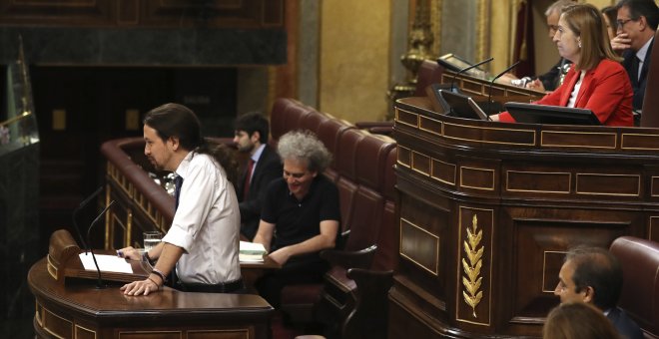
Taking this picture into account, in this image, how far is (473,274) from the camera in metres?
9.39

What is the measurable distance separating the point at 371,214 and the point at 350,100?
39.2 ft

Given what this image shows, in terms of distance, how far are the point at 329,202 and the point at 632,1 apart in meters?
2.02

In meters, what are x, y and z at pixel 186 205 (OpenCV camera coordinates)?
(-0.52, 0.13, 8.86)

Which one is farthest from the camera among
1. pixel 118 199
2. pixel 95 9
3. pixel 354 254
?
pixel 95 9

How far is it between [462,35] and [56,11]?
13.5 ft

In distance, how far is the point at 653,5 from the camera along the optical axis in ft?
37.7

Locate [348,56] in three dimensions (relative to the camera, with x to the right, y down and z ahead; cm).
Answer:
(20, -115, 2471)

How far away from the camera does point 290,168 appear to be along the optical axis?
12.5 meters

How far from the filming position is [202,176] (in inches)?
351

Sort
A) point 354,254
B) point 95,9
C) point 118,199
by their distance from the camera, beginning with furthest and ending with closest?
point 95,9
point 118,199
point 354,254

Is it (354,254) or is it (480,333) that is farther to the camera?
(354,254)

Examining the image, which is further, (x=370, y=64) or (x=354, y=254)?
(x=370, y=64)

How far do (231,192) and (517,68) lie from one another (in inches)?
472

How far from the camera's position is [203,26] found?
21.7m

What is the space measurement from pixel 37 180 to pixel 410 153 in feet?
34.8

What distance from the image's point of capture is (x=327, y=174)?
14.9 metres

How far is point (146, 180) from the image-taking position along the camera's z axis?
15134mm

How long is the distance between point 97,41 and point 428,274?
1182 cm

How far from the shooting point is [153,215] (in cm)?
1379

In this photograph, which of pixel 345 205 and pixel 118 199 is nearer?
pixel 345 205

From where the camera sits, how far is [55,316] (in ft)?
29.2

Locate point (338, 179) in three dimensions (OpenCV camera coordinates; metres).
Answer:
(0.06, 0.06, 14.49)
